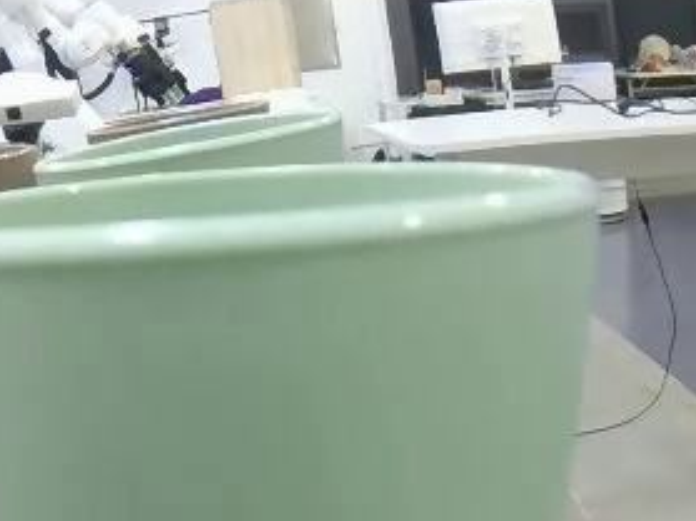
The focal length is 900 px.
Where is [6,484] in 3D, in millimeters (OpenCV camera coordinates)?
(-25, 16, 60)

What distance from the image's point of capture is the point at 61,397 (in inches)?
2.26

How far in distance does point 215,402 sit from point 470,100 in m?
5.525

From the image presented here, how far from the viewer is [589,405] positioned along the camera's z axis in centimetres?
259.4

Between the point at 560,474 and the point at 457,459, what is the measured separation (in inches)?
0.64

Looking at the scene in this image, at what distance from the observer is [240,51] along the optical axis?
93.84 inches

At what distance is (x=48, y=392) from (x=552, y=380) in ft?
0.131

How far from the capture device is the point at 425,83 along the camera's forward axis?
5.814 metres

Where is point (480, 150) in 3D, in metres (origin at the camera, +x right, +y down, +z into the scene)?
(0.241, -0.200, 1.601)

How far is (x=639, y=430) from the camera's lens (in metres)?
2.373

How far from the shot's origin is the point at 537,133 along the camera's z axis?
1.648 metres

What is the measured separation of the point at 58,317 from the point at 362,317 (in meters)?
0.020

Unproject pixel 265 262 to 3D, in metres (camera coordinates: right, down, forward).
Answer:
(-0.005, 0.000, 0.057)

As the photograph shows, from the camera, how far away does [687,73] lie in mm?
5861

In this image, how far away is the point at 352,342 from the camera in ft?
0.195

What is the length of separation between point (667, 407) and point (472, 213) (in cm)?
265.1

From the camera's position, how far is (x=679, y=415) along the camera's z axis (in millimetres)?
2452

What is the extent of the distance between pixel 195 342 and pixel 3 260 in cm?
1.4
